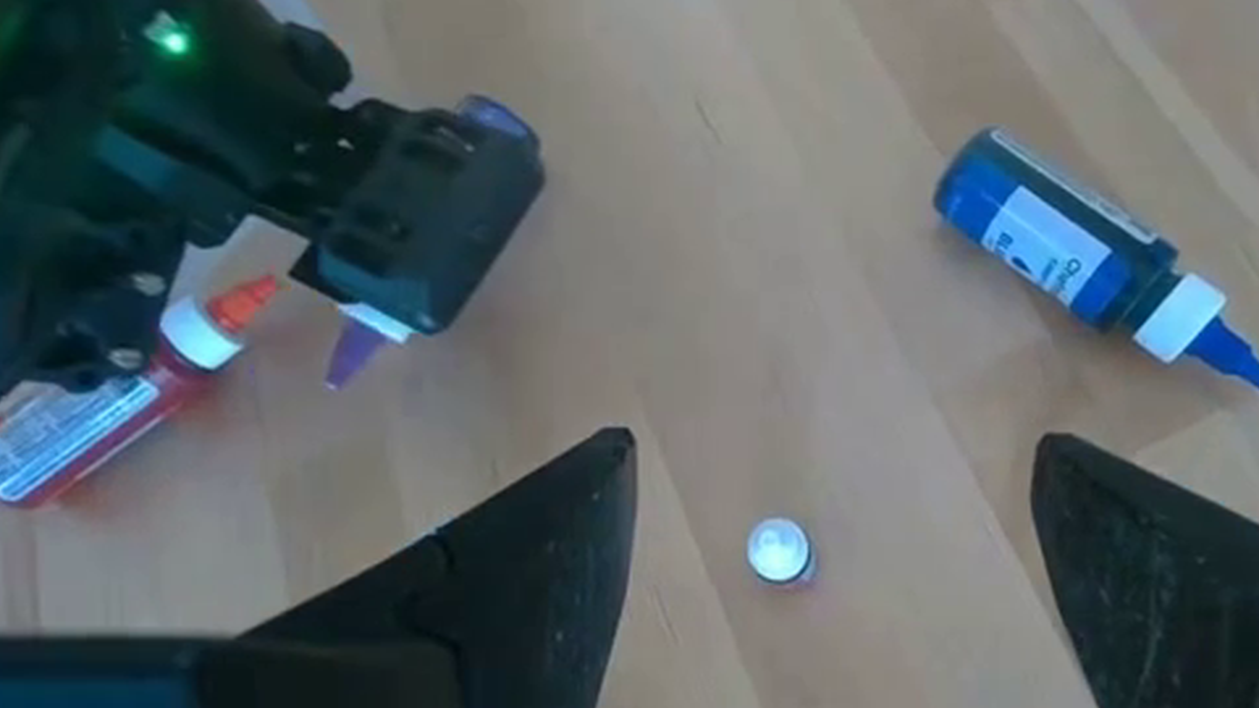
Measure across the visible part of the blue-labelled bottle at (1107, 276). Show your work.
Actual size: about 3.4 cm
Edges: (1080, 315), (1144, 225)
Size in the image = sqrt((1144 - 1080)^2 + (315 - 225)^2) = 110 px
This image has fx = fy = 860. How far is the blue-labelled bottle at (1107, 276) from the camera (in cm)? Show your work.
Depth = focal length * actual size / size in the image = 860 * 3.4 / 110 = 26.6 cm
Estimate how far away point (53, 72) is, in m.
0.167
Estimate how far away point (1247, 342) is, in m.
0.283
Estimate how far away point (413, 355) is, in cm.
33.0
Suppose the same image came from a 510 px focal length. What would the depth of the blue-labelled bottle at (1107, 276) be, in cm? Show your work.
Depth = focal length * actual size / size in the image = 510 * 3.4 / 110 = 15.8 cm
